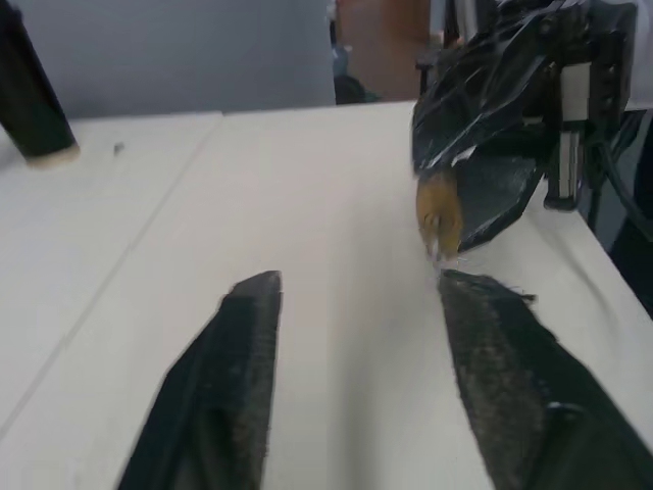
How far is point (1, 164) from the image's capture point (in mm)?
567

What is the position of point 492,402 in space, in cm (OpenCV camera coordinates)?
(3.0, 2.8, 7.2)

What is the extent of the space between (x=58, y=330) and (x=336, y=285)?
21.0cm

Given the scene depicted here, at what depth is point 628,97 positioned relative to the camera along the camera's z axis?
0.140 meters

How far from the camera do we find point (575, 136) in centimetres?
14.8

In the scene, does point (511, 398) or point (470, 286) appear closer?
point (511, 398)

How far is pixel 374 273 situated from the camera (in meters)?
0.304

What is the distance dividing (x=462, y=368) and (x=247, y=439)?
0.047 m

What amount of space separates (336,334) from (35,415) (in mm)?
193

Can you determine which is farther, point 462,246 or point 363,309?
point 363,309

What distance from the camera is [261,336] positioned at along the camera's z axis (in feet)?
0.247

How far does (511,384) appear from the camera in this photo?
65mm

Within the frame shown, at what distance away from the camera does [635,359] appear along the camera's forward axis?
0.744 ft

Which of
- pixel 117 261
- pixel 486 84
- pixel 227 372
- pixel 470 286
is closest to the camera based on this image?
pixel 227 372

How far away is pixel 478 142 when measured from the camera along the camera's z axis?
107 mm

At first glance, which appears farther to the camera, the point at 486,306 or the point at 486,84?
the point at 486,84

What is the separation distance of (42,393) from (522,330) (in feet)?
0.978

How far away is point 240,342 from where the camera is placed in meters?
0.069

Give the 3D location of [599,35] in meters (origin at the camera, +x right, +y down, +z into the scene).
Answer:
(0.089, -0.070, 0.130)

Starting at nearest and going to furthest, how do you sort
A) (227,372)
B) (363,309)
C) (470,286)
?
(227,372) < (470,286) < (363,309)

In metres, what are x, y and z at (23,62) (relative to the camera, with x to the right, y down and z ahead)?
(-0.380, -0.233, 0.498)

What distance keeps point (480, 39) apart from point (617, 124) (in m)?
0.060

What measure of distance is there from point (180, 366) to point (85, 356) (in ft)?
0.846
